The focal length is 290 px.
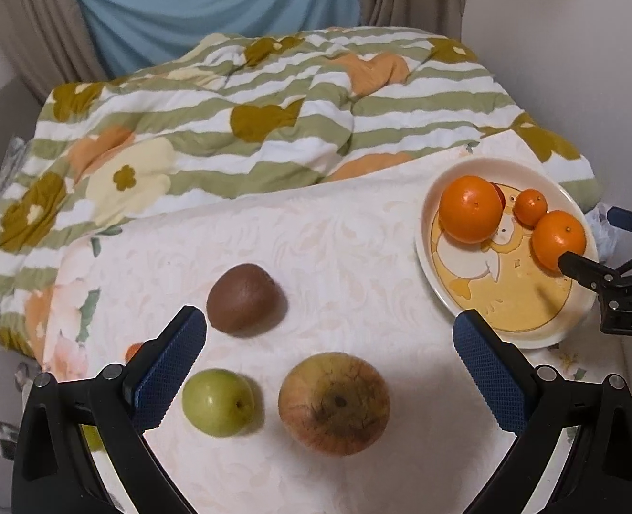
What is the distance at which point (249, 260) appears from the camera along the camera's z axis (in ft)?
0.892

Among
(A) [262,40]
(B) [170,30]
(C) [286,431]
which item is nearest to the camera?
(C) [286,431]

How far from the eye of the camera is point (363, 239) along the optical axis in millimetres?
269

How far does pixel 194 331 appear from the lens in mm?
102

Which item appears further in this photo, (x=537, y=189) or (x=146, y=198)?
(x=146, y=198)

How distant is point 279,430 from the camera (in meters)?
0.201

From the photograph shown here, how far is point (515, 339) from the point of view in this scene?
179 mm

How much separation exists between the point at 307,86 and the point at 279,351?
667mm

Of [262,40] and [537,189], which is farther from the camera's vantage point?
[262,40]

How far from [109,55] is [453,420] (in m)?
1.767

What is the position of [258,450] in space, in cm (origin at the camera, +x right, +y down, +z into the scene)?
(-4.7, 15.5, 19.4)

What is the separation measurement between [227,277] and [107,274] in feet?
0.613

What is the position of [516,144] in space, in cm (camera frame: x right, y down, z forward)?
(25.4, -13.7, 28.9)

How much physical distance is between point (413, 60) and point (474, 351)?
891 millimetres

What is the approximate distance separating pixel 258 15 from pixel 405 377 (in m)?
1.450

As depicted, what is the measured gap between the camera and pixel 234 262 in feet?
0.896

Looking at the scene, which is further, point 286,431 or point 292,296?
point 292,296

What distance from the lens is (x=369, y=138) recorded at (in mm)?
589

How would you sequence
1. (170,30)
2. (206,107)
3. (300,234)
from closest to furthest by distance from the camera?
(300,234), (206,107), (170,30)

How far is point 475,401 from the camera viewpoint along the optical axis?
0.190 metres

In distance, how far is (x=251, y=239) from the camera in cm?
28.2

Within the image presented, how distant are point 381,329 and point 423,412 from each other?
0.078 metres

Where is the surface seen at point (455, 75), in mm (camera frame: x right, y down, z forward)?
(399, -513, 657)
